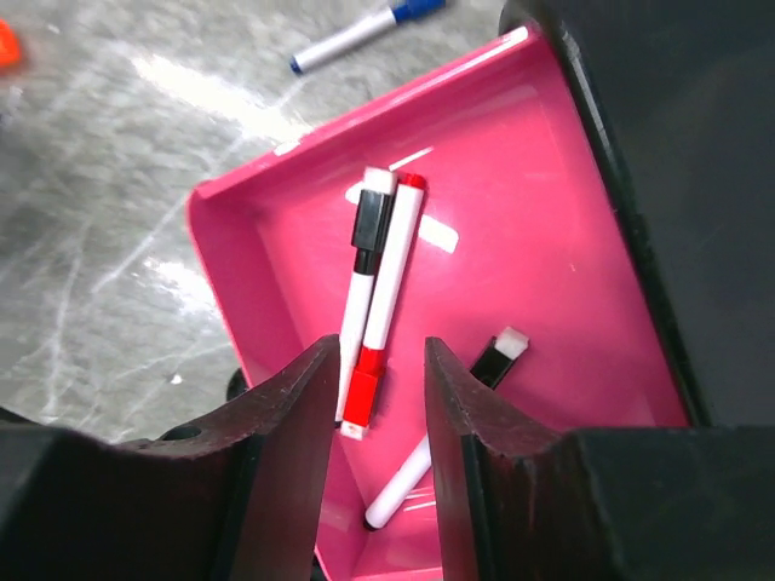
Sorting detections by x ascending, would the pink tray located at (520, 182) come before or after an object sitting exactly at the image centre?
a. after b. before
a
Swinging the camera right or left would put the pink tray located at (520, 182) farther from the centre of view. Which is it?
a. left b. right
a
